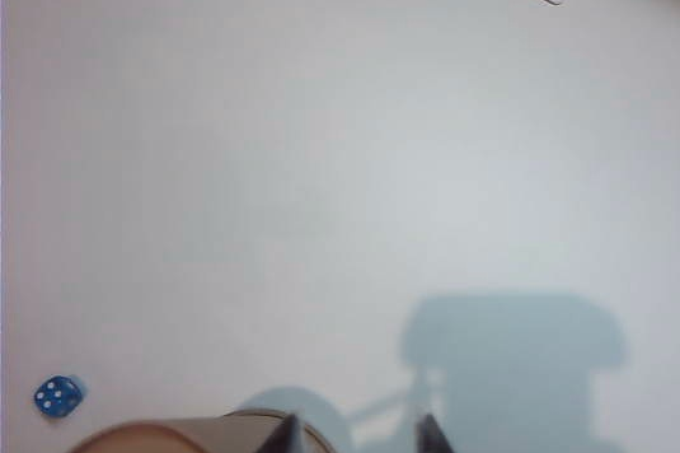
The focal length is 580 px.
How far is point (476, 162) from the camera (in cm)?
26.9
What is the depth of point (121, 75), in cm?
30.0
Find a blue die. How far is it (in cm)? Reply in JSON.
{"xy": [57, 397], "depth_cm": 22.1}
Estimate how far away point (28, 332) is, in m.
0.244
